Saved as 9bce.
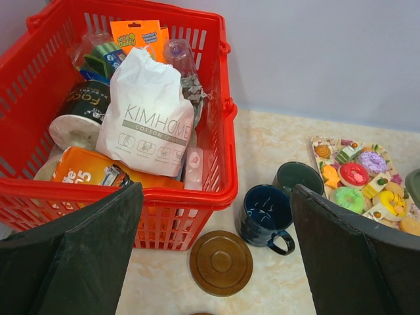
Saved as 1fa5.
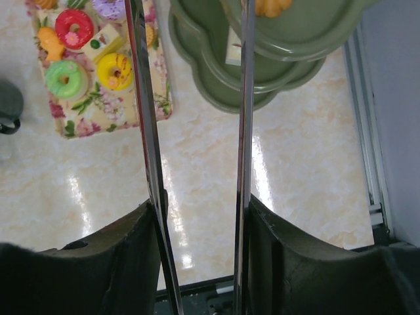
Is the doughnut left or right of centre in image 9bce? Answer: right
